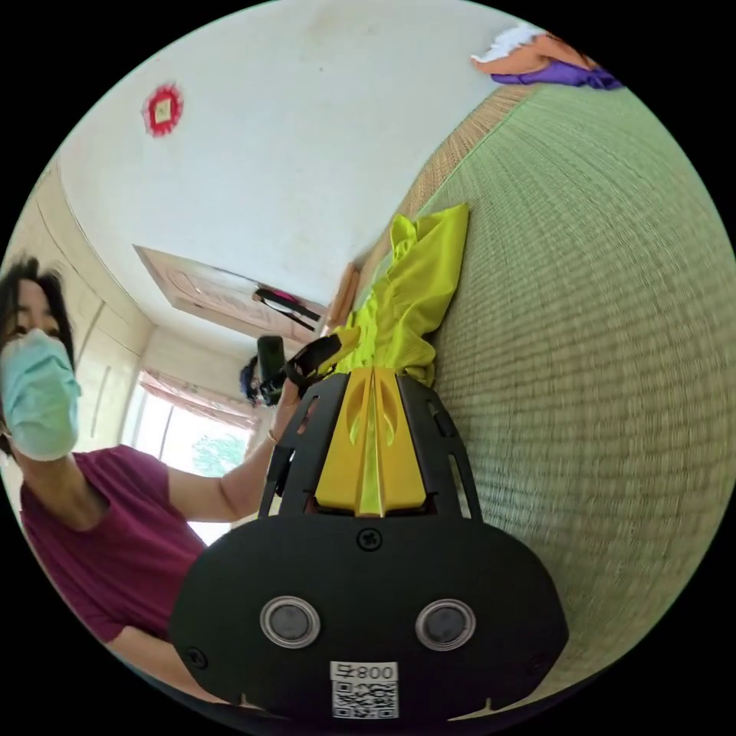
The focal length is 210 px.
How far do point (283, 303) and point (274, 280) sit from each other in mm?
184

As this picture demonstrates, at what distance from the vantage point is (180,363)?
2781 millimetres

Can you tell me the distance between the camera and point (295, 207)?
751mm

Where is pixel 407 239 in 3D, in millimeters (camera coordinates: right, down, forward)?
(67, -248, 348)

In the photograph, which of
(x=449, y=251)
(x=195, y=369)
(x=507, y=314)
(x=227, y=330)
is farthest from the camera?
(x=195, y=369)

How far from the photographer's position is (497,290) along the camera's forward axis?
6.12 inches

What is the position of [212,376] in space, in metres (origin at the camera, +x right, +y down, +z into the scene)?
(-2.605, 0.030, 2.988)

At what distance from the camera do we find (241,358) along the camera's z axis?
3.16 meters

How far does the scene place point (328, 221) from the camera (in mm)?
805

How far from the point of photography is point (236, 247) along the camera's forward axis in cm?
102.7

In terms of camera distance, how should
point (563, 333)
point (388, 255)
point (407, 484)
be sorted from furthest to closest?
1. point (388, 255)
2. point (563, 333)
3. point (407, 484)

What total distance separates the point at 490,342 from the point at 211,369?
12.899 feet

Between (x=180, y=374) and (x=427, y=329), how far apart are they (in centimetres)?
412.8

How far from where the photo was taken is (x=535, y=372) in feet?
0.35

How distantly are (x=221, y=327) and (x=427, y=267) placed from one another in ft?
9.07

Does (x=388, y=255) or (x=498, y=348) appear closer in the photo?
(x=498, y=348)

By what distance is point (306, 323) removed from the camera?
1560mm

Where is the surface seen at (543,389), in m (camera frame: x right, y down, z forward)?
(0.097, 0.008, 0.098)

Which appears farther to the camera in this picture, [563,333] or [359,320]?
[359,320]

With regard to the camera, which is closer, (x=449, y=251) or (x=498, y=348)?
(x=498, y=348)

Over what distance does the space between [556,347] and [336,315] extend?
33.33 inches

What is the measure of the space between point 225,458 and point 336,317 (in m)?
3.60

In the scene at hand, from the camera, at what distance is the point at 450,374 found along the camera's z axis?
7.29 inches
